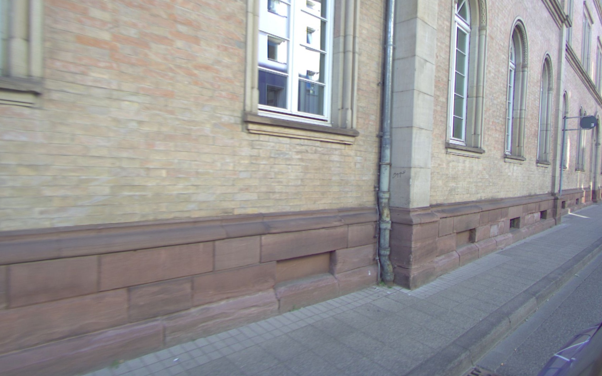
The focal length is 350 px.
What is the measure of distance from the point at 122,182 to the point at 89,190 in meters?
0.22

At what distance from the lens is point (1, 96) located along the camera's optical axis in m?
1.96

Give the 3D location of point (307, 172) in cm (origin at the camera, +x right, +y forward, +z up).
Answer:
(7, 371, 16)

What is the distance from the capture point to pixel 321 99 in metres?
4.22

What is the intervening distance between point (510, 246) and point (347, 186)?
465cm

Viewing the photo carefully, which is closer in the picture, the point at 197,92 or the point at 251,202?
the point at 197,92

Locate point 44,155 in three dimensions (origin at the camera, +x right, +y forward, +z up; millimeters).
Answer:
(-1612, 2132, 199)

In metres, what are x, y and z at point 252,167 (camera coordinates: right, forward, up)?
(-0.45, 3.23, 0.18)

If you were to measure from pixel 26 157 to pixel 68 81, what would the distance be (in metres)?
0.53

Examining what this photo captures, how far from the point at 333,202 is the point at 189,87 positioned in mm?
1973

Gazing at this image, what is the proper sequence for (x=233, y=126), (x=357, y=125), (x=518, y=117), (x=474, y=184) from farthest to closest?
1. (x=518, y=117)
2. (x=474, y=184)
3. (x=357, y=125)
4. (x=233, y=126)

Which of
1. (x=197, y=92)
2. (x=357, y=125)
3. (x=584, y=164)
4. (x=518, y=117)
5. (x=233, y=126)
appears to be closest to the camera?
(x=197, y=92)

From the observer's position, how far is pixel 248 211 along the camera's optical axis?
327 cm

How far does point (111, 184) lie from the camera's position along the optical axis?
242 centimetres

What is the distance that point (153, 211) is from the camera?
263 centimetres

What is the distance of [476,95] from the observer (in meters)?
6.27

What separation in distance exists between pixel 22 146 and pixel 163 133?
0.89 m

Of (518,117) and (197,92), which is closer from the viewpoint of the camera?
(197,92)

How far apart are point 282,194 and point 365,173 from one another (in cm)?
134

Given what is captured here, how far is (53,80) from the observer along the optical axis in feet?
7.02

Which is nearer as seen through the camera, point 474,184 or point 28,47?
point 28,47

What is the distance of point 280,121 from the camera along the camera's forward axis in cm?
333

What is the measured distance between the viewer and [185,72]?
2.74m
